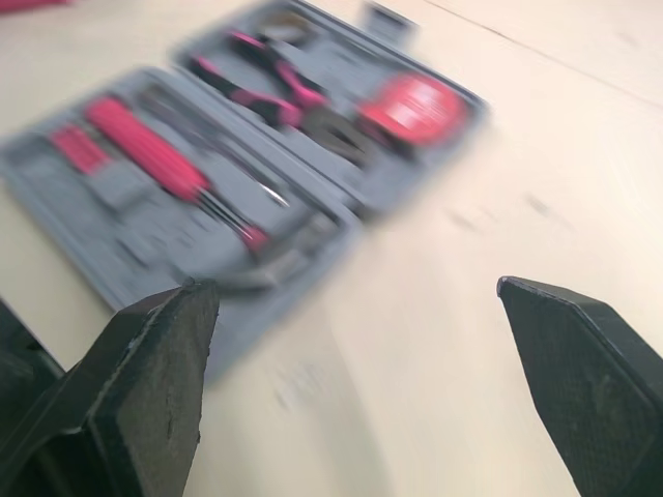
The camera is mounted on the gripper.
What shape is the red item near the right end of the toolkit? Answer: Roughly round, like a thick disc
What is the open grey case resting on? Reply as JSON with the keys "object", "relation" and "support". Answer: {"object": "open grey case", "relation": "on", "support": "pale tabletop"}
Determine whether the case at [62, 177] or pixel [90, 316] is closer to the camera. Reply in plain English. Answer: In the depth comparison of the case at [62, 177] and pixel [90, 316], the closer one is pixel [90, 316].
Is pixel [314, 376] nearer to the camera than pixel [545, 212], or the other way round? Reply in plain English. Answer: Of pixel [545, 212] and pixel [314, 376], the shallower in depth is pixel [314, 376].
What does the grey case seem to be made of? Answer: Moulded plastic
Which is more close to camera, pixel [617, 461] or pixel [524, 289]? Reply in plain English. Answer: Of pixel [617, 461] and pixel [524, 289], nearest the camera position is pixel [617, 461].
